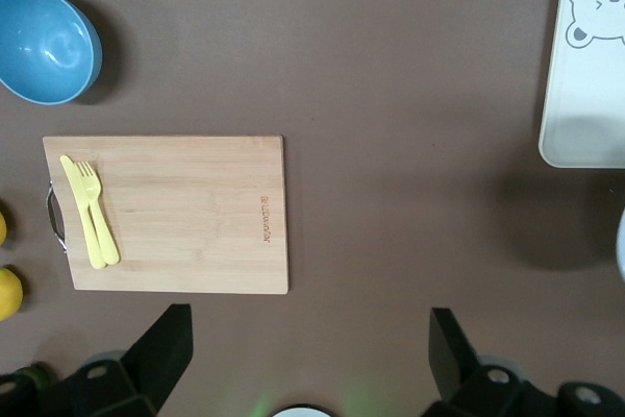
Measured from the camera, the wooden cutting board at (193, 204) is 22.4 inches away.
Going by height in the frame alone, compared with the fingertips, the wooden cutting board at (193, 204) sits higher.
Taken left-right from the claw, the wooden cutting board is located 7.6 inches left.
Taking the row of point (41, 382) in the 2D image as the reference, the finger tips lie above it.
